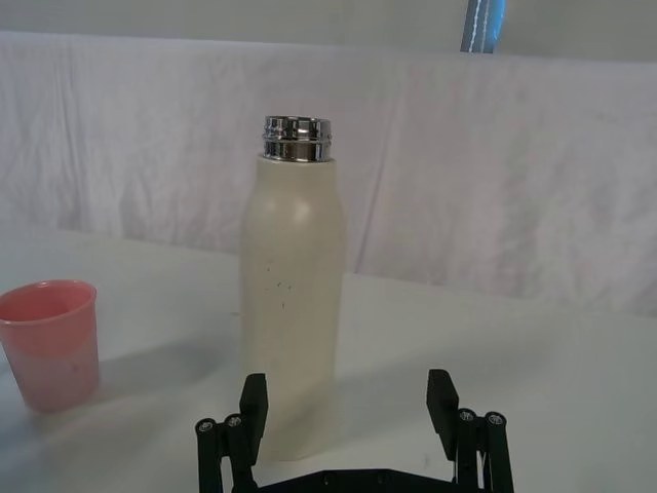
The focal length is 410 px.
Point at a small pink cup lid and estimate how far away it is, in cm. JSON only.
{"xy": [50, 342], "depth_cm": 28.4}
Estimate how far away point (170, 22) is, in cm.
85.0
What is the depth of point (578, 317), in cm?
50.3
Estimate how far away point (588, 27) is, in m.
0.68
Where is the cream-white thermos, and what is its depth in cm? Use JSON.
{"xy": [293, 298], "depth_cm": 23.4}
